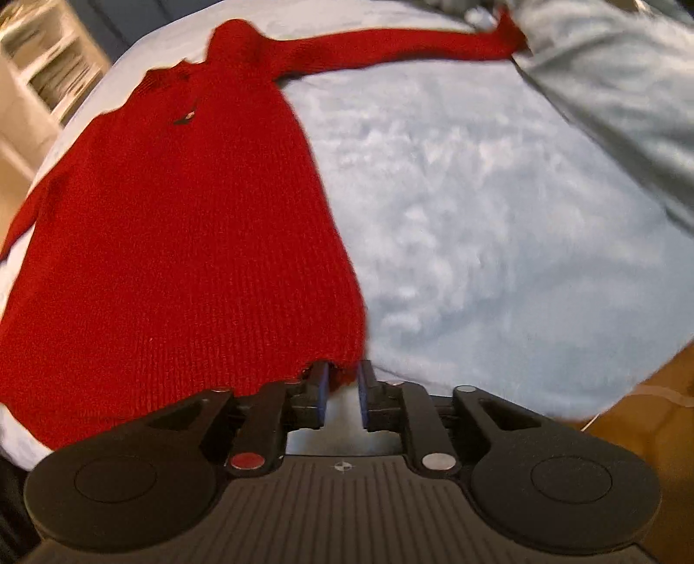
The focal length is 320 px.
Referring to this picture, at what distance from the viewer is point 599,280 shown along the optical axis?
191mm

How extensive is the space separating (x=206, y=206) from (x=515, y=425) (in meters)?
0.258

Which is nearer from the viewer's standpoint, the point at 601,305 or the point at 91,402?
the point at 91,402

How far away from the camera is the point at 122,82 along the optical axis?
59.1 cm

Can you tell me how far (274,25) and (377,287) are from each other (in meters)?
0.666

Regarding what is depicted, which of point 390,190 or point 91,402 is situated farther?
point 390,190

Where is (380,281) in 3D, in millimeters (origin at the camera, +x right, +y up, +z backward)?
(22, 7, -219)

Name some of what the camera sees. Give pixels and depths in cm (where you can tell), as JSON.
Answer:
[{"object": "sweater", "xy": [174, 243], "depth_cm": 22.5}, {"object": "white shelf", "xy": [48, 70]}]

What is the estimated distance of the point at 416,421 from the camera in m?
0.073

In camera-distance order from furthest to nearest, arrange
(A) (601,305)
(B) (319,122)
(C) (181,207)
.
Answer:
(B) (319,122), (C) (181,207), (A) (601,305)

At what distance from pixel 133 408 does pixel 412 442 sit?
17.8cm

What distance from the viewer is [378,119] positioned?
11.48 inches

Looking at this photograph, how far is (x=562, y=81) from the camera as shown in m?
0.239

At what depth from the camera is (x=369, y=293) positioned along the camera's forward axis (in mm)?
216

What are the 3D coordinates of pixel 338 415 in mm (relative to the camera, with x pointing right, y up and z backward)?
(-5, -72, -178)

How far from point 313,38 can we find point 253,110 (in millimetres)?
161

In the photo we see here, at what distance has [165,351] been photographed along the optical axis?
0.180 metres

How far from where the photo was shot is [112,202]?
0.844 feet
